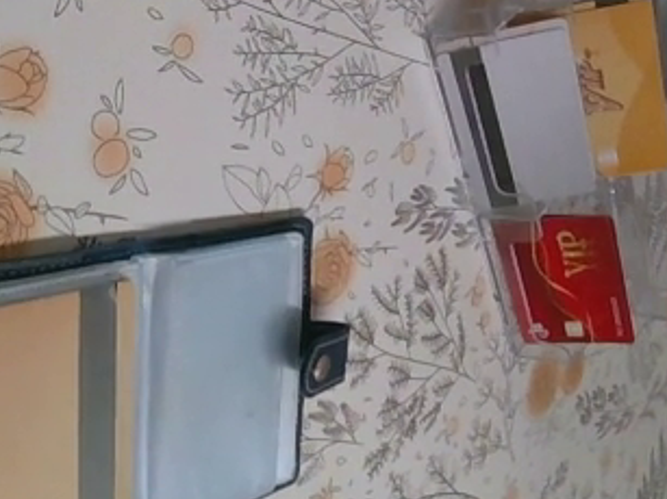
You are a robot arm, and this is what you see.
range to pixel x=407, y=398 (millimetres): 397
pixel x=529, y=178 camera distance (millimetres): 393
farther item, pixel x=611, y=122 vs pixel x=333, y=142: pixel x=611, y=122
measured distance pixel x=407, y=398 to pixel x=385, y=378 (millimetres): 23
far object pixel x=385, y=378 vs pixel x=51, y=491: pixel x=385, y=378
pixel x=74, y=278 z distance from camera (millimetres): 234
